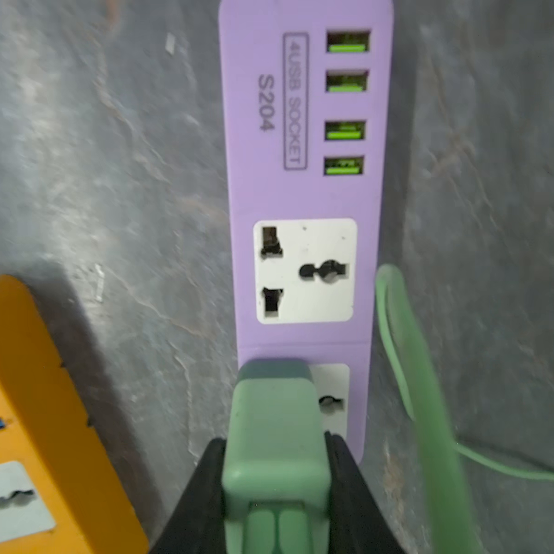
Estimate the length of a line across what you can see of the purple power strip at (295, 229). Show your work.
Physical size ≈ 4.8 cm
Opposite edges: (231, 229), (378, 229)
Apparent size = 378 − 231 = 147 px
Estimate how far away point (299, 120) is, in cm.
9.1
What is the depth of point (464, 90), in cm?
12.2
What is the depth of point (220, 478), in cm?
7.7
